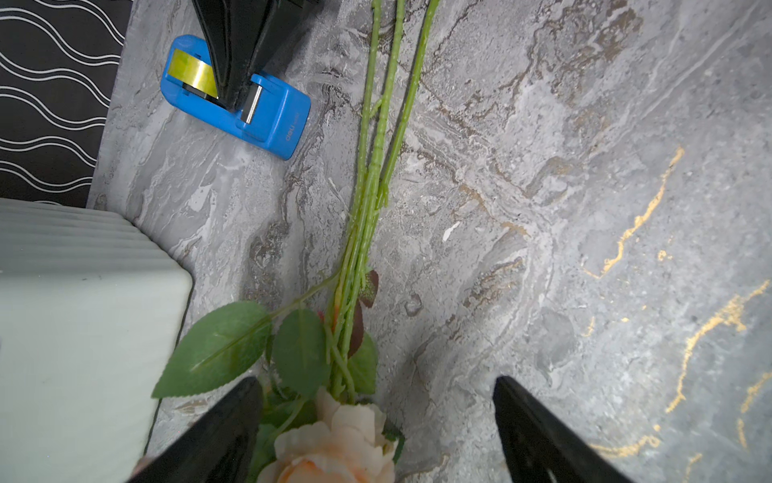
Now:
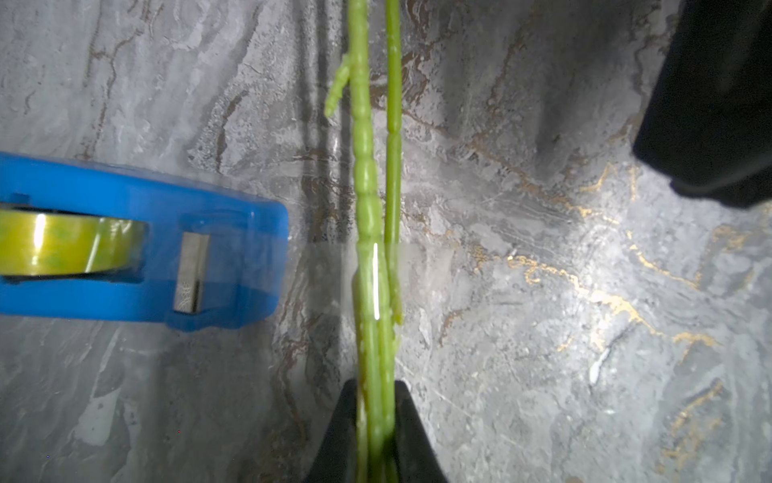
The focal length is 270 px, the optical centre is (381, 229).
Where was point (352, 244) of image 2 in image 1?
[339, 128]
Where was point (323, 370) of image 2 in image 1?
[304, 197]
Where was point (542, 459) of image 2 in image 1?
[402, 278]
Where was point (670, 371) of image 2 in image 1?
[492, 245]
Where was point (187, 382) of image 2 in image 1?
[241, 188]
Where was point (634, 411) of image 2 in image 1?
[464, 265]
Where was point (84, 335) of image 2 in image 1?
[203, 152]
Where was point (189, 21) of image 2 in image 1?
out of view
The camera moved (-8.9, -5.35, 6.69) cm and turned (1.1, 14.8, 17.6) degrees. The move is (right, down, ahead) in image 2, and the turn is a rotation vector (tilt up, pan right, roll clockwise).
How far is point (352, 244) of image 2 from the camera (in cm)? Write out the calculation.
Match in image 1: (339, 128)
Lens distortion: small
With the camera's turn undone = (339, 128) rotated by (-1.1, -14.8, -17.6) degrees = (233, 155)
Shift in x = 233 - 352 = -119 px
Pixels from centre = 233 - 381 = -148 px
Depth = (focal length * move right - pixels from centre * move ahead) / shift = (270 * (-8.9) - (-148) * 6.69) / (-119) = (-2403 - (-990.12)) / (-119) = -1412.88 / (-119) = 11.9 cm
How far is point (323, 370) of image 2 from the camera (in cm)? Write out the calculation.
Match in image 1: (304, 197)
Lens distortion: small, but non-square pixels can throw off triangulation
Estimated depth: about 12.5 cm
